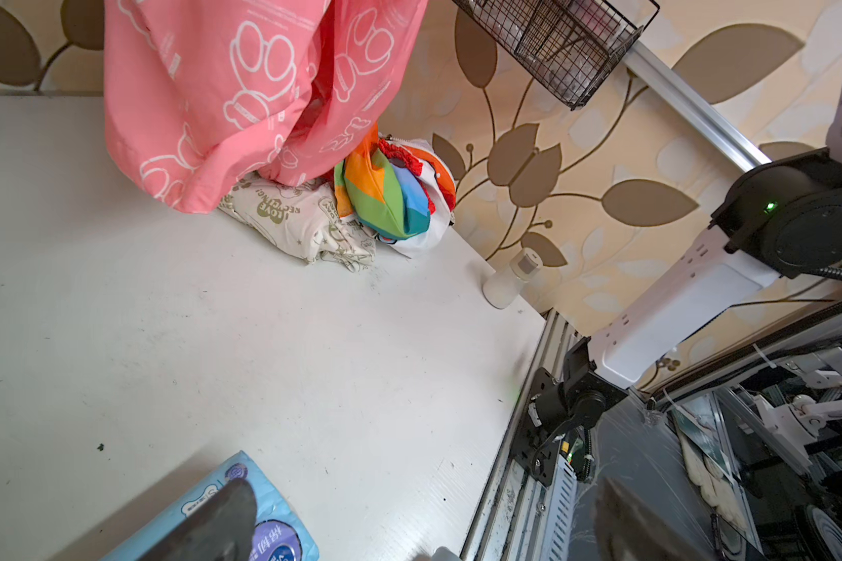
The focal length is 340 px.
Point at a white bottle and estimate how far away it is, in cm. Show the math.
Position in the image: (503, 287)
Endpoints: (488, 301), (538, 255)
Size in pixels = √((538 - 488)² + (301 - 255)²) = 68 px
Physical size ≈ 11.9 cm
Depth = focal length · physical size / size in pixels = 340 · 11.9 / 68 = 59.5 cm
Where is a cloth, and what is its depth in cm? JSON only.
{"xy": [249, 85], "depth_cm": 23.6}
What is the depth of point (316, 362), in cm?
39.7
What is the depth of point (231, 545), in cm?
8.2
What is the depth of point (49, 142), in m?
0.381
